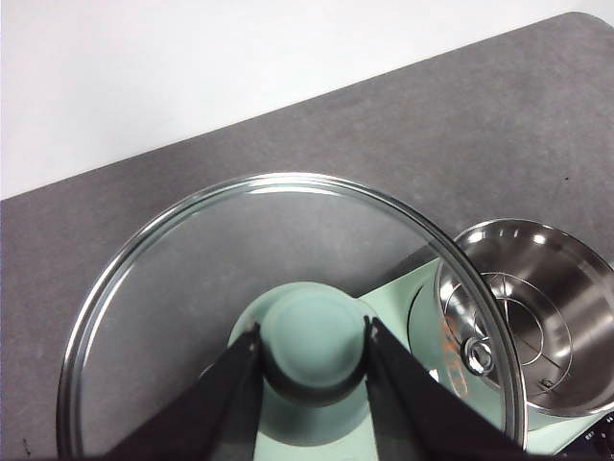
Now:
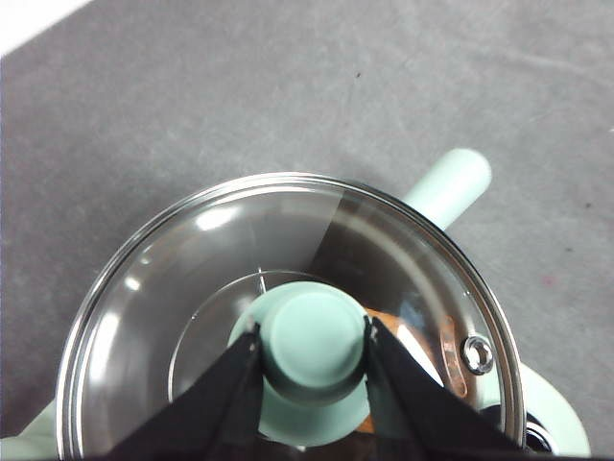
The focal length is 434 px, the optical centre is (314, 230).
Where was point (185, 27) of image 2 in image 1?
[450, 108]
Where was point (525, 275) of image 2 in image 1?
out of view
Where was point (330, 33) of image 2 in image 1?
[552, 143]
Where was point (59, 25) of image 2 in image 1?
[370, 82]
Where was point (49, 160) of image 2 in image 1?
[352, 165]
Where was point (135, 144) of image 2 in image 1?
[405, 173]
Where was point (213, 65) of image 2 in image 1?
[464, 139]
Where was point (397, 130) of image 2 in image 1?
[587, 226]
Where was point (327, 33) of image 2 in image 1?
[550, 142]
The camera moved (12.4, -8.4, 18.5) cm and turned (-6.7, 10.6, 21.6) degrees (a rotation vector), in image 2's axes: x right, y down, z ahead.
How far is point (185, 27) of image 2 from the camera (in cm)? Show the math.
Same point in image 1: (450, 108)
Lens distortion: small
With the camera's turn undone = (450, 108) rotated by (6.7, -10.6, -21.6) degrees = (308, 29)
Shift in x = 308 - 185 = 123 px
Pixels from centre = 308 - 314 = -6 px
Depth = (focal length * move right - pixels from centre * move ahead) / shift = (434 * 12.4 - (-6) * 18.5) / 123 = (5381.6 - (-111)) / 123 = 5492.6 / 123 = 44.7 cm
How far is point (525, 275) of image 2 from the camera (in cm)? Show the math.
Same point in image 1: out of view, so can't triangulate
Depth ≈ 34.9 cm
